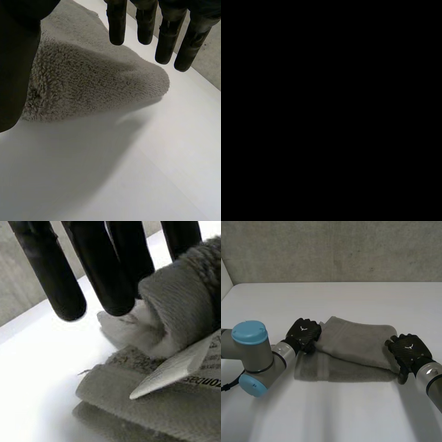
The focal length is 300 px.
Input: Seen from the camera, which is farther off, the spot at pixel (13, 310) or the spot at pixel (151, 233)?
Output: The more distant is the spot at pixel (151, 233).
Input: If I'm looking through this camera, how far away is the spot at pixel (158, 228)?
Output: Approximately 0.708m.
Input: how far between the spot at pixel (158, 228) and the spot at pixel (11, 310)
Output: It comes to 0.382m.
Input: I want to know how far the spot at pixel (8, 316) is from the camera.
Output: That's 0.568m.
